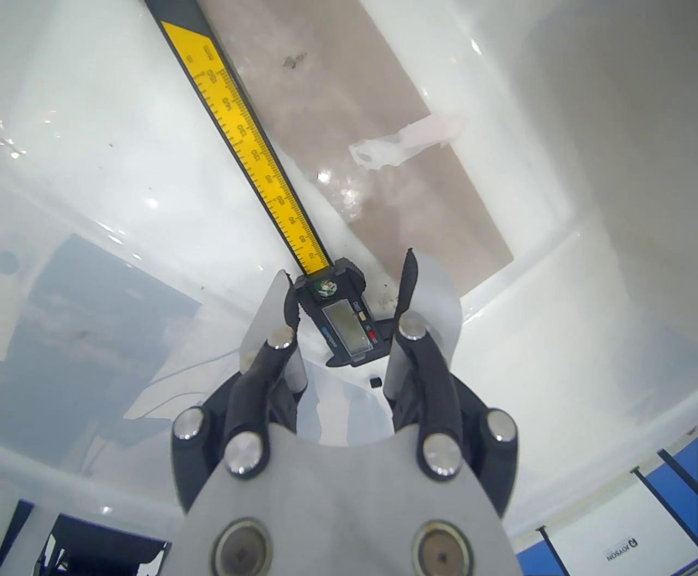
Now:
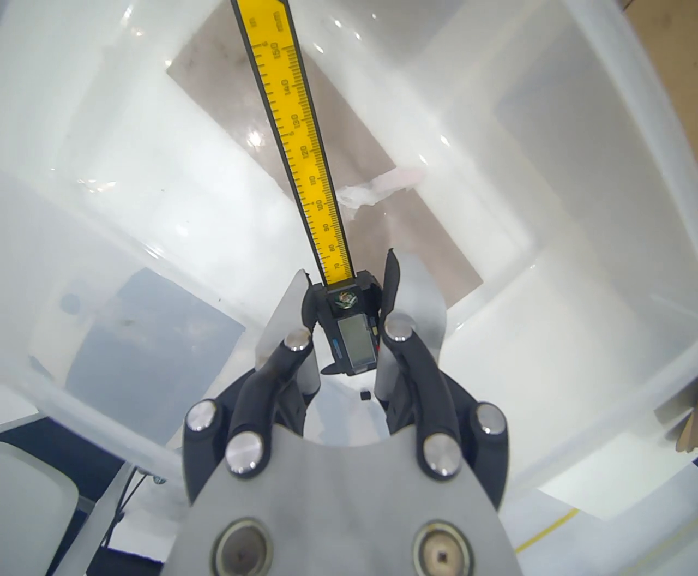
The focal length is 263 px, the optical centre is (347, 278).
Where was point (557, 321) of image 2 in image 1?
[579, 300]
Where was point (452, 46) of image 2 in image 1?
out of view
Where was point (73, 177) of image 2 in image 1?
out of view
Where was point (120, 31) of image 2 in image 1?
out of view
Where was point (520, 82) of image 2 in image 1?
[586, 15]
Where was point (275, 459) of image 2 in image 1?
on the gripper
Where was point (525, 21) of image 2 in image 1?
out of view
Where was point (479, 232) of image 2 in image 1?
[518, 202]
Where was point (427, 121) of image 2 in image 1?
[475, 52]
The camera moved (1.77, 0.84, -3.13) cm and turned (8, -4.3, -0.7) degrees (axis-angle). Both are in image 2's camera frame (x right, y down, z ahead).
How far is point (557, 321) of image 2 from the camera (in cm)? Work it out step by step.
Match in image 1: (579, 300)
Lens distortion: too large to triangulate
Depth ≈ 19.1 cm
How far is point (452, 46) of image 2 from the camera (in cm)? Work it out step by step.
Match in image 1: out of view, so can't triangulate
Depth ≈ 12.7 cm
